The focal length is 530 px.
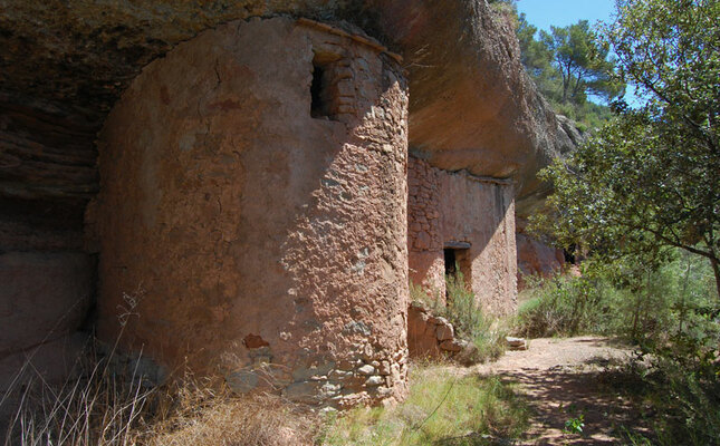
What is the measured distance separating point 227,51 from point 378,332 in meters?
2.63

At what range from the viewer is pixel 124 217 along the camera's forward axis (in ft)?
16.5

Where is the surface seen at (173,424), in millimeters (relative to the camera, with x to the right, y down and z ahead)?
(-1289, 1394, 3682)

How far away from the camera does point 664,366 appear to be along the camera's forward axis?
4.36m

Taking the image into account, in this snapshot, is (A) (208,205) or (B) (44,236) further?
(B) (44,236)

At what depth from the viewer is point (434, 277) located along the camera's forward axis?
25.9ft

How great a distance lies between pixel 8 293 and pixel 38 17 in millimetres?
2415

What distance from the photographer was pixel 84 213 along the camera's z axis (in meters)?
5.59

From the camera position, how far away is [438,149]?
8.18 m

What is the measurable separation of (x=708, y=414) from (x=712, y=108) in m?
2.50

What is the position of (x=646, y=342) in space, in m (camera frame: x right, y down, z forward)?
(2.95, 1.23, 5.46)

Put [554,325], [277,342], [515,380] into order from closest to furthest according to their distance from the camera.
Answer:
[277,342] → [515,380] → [554,325]

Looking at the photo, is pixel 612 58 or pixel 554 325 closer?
pixel 612 58

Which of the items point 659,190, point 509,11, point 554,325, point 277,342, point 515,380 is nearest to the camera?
point 277,342

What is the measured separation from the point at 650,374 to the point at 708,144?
2.26 metres

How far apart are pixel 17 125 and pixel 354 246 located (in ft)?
11.6

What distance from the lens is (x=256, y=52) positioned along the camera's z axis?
4.30 meters

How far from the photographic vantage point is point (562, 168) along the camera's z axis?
6.32 metres

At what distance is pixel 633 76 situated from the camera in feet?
17.2

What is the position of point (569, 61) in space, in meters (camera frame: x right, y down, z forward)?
(9.29, -7.14, 23.56)

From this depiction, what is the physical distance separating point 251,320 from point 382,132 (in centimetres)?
197

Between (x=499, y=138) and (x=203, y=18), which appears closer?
(x=203, y=18)

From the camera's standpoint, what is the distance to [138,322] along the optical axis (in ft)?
15.3
